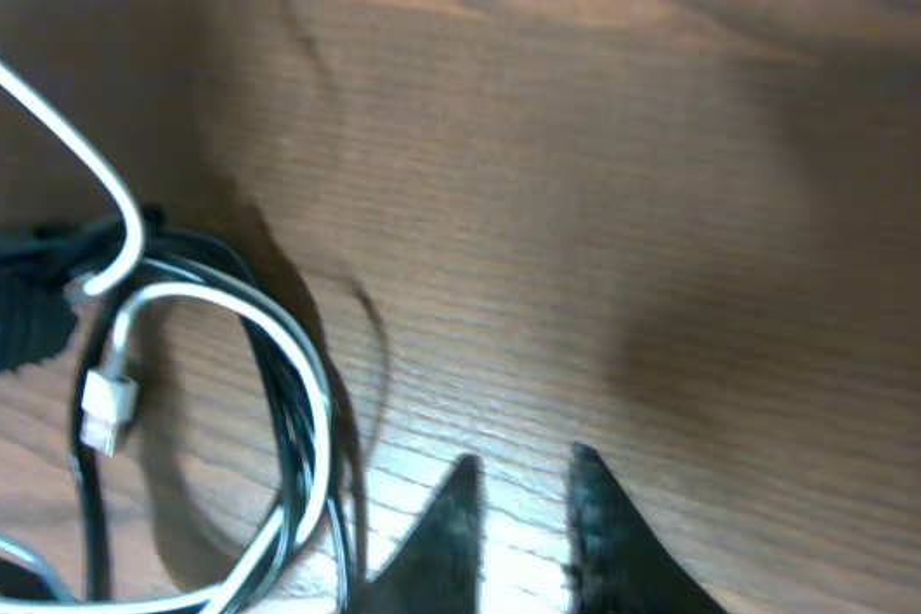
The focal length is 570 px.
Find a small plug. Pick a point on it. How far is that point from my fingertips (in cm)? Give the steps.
Where the fingertips would meet: at (512, 516), depth: about 9.5 cm
Small plug: at (108, 389), depth: about 18.5 cm
Forward = object depth - fingertip depth = 18.5 - 9.5 = 9.0 cm
Right of the fingertips: about -13.4 cm
Down from the fingertips: about -0.8 cm
Straight-line distance = sqrt(forward^2 + right^2 + down^2) = sqrt(9.0^2 + (-13.4)^2 + (-0.8)^2) = 16.2 cm
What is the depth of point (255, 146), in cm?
19.0
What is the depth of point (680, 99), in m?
0.17
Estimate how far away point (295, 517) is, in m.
0.16
